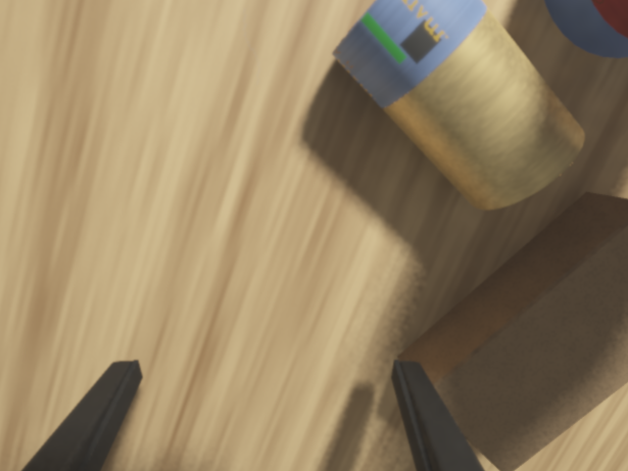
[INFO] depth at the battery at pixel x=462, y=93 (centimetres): 9.0
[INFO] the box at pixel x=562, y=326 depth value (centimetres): 11.9
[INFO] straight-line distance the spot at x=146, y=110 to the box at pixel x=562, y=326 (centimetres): 14.1
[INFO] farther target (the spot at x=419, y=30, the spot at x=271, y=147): spot at x=271, y=147
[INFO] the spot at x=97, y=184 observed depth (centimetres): 11.6
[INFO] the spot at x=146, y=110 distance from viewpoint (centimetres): 11.2
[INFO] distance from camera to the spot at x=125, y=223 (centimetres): 11.9
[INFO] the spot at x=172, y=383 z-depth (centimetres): 13.5
